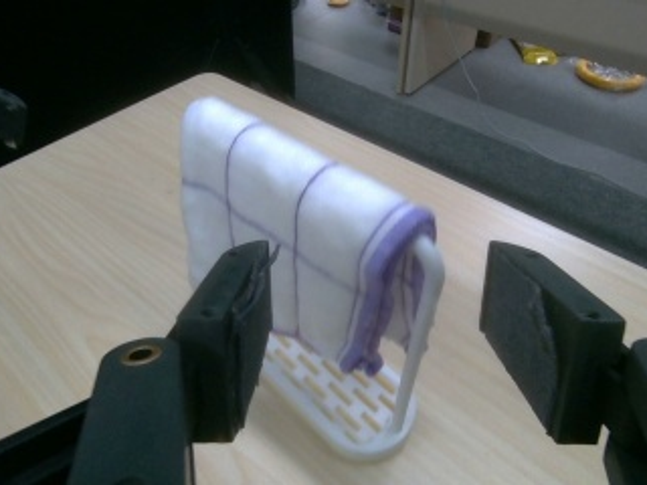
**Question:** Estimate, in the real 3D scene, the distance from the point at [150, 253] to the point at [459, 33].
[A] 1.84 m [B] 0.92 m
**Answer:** A

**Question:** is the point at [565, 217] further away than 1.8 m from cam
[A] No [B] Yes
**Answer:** A

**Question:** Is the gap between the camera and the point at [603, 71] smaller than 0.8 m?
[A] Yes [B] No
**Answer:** B

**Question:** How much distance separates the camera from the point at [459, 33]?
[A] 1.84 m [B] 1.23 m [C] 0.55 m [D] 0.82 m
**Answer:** A

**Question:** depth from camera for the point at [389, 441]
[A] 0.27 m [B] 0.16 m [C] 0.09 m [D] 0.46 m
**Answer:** A

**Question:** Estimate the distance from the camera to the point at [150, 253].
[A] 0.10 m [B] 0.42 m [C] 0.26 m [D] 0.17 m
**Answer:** B

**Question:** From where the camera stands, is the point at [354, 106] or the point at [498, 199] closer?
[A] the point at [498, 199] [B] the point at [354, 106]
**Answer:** A

